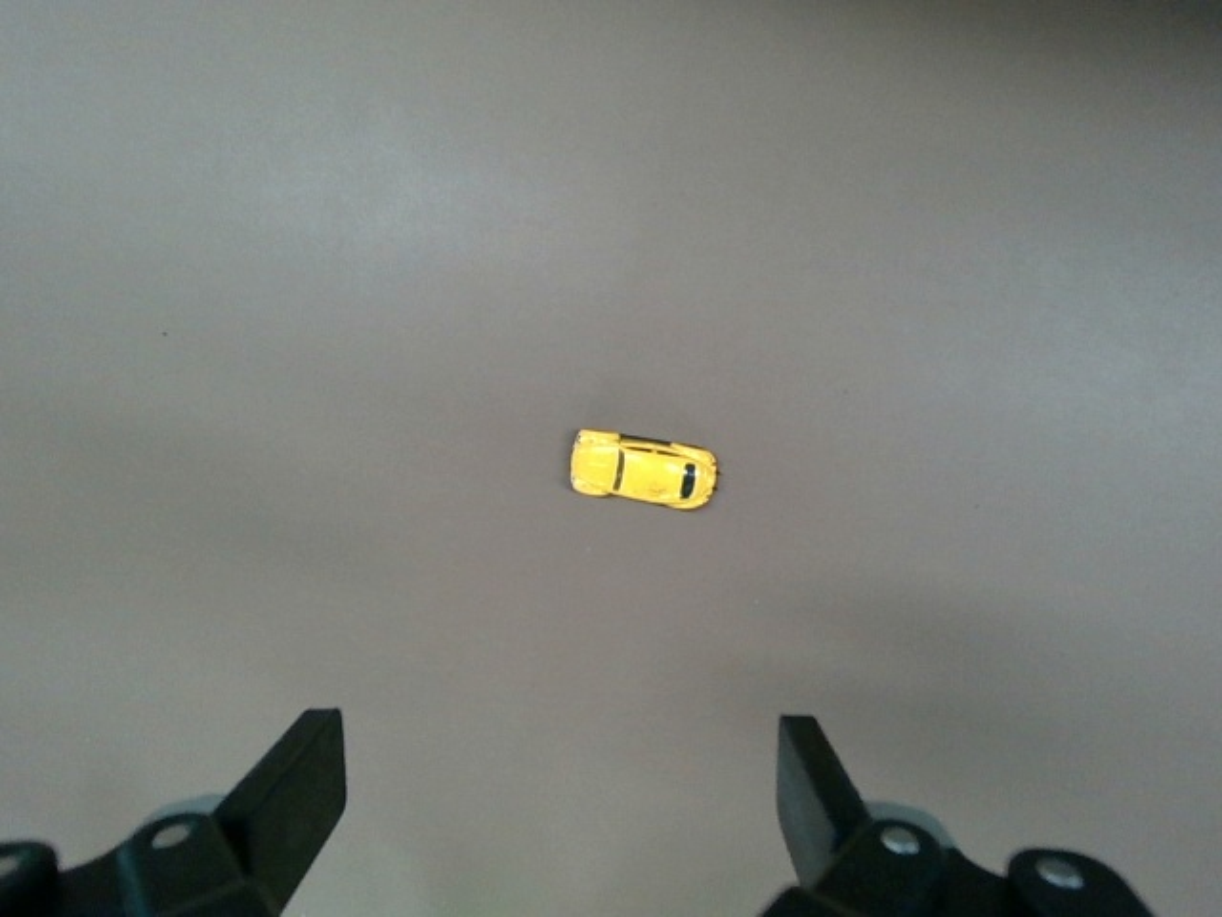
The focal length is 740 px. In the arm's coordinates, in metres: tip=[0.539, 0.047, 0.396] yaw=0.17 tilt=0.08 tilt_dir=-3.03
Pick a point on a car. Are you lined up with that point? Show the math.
Car: at (642, 469)
Where the gripper would land: (637, 488)
Gap right in the image ≈ 0.004 m
Gap up in the image ≈ 0.015 m
Image right, in the arm's axes = (cos(yaw), sin(yaw)) = (cos(0.17), sin(0.17)) = (0.986, 0.169)
Image up, in the arm's axes = (-sin(yaw), cos(yaw)) = (-0.169, 0.986)
Move = gap right · image right + gap up · image up = 0.004 · (0.986, 0.169) + 0.015 · (-0.169, 0.986) = (0.001, 0.015) m
Goal = tip + move = (0.539, 0.047) + (0.001, 0.015) = (0.540, 0.062) m
Distance to move = √(0.001² + 0.015²) = 0.015 m
Lined up (within 0.02 m)? 0.015 < 0.02, so yes
